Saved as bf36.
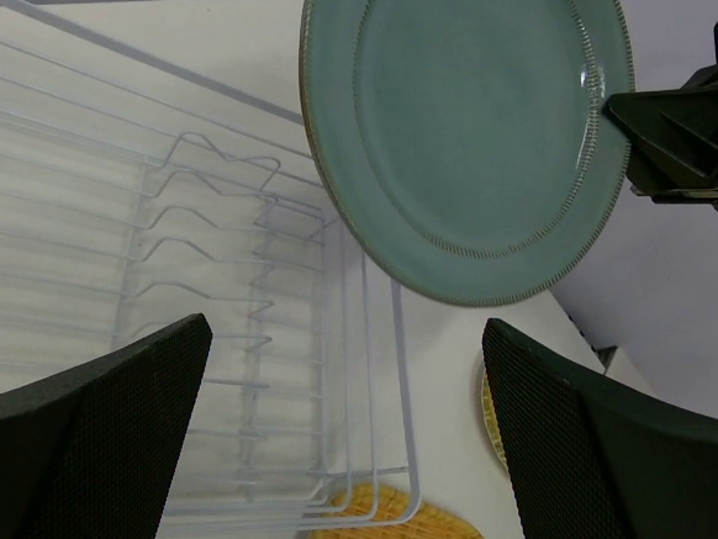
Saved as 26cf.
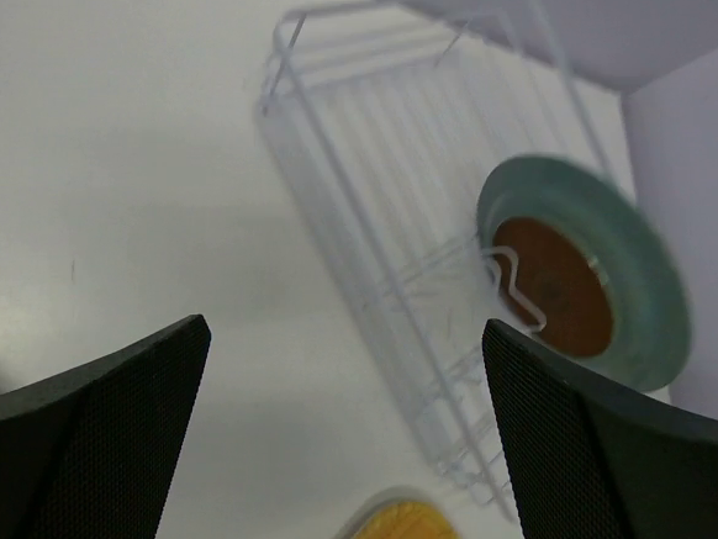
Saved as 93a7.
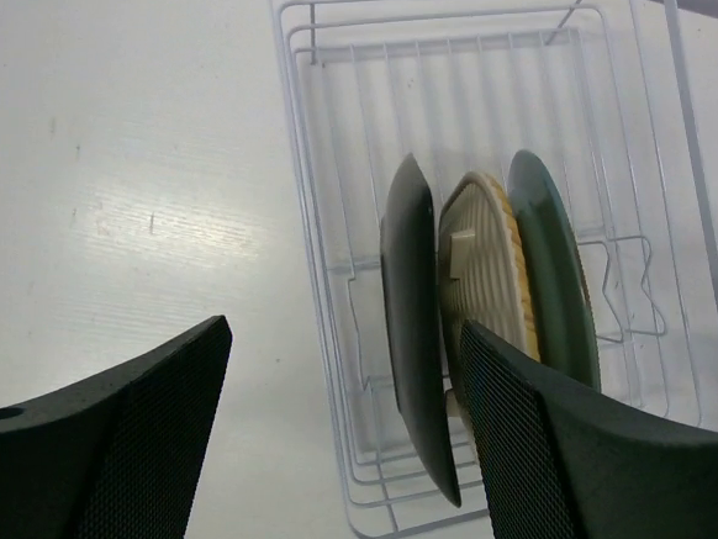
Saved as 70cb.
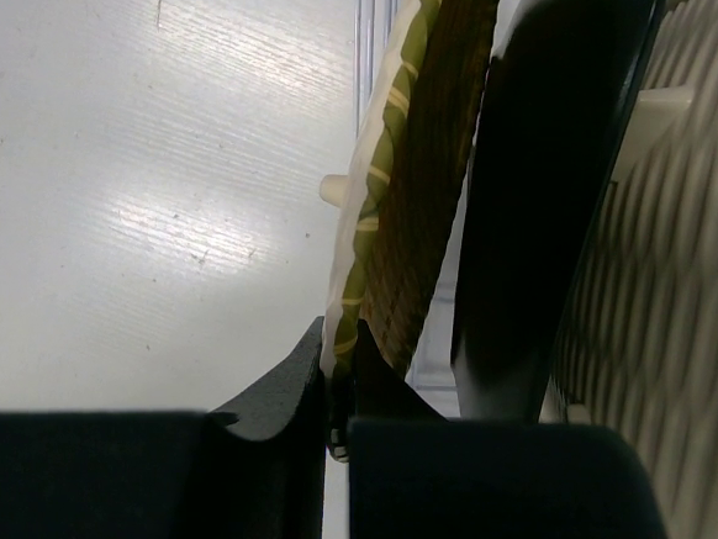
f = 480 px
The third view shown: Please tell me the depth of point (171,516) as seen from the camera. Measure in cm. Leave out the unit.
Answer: 10.7
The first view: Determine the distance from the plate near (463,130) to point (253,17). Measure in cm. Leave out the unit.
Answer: 45.2
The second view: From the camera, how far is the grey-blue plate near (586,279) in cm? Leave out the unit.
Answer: 35.5
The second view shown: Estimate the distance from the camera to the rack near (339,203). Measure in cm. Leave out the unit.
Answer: 43.8
